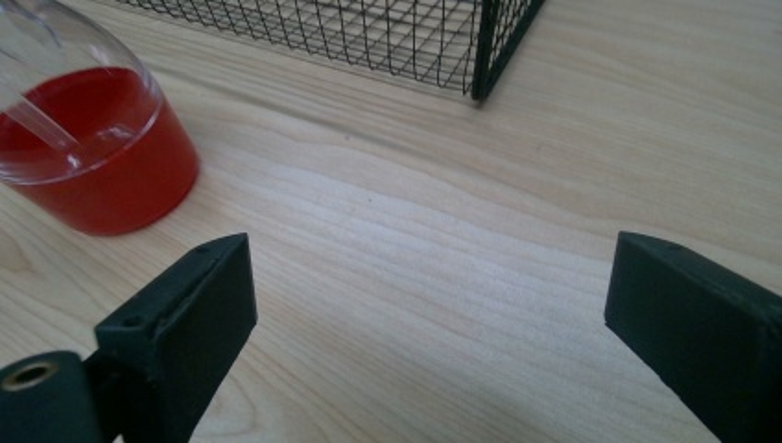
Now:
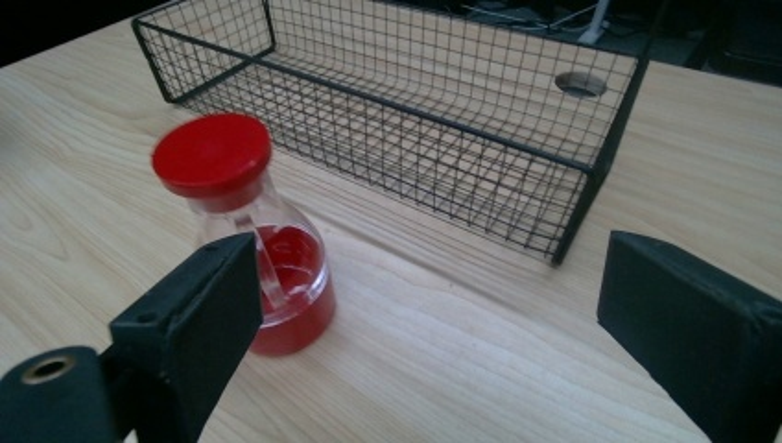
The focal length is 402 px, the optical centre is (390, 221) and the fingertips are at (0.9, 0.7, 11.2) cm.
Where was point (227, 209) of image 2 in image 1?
out of view
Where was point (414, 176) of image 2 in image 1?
[297, 23]
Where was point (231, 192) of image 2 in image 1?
out of view
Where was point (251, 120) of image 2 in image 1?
out of view
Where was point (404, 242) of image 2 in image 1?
[294, 98]
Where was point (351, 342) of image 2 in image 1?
[215, 211]
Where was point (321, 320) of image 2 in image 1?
[171, 186]
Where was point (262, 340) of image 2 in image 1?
[76, 208]
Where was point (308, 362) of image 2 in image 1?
[159, 239]
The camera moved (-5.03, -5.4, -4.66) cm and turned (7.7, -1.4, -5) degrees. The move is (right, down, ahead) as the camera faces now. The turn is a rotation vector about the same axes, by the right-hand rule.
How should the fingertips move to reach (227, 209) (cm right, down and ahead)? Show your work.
Same point in image 1: out of view, so can't triangulate
Depth ~ 14.5 cm
Right of the camera = (x - centre x) * depth / focal length = (227 - 390) * 14.5 / 402 = -5.9 cm
Down from the camera = (y - centre y) * depth / focal length = (209 - 221) * 14.5 / 402 = -0.4 cm
Offset = (right, down, depth) - fingertips = (-5.9, -0.4, 14.5) - (0.9, 0.7, 11.2) = (-6.8, -1.1, 3.3) cm
Would the fingertips close on that exact spot? no
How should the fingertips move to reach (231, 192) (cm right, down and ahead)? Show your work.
Same point in image 1: out of view, so can't triangulate
Depth ~ 14.0 cm
Right of the camera = (x - centre x) * depth / focal length = (231 - 390) * 14.0 / 402 = -5.5 cm
Down from the camera = (y - centre y) * depth / focal length = (192 - 221) * 14.0 / 402 = -1.0 cm
Offset = (right, down, depth) - fingertips = (-5.5, -1.0, 14.0) - (0.9, 0.7, 11.2) = (-6.4, -1.7, 2.8) cm
Would the fingertips close on that exact spot? no
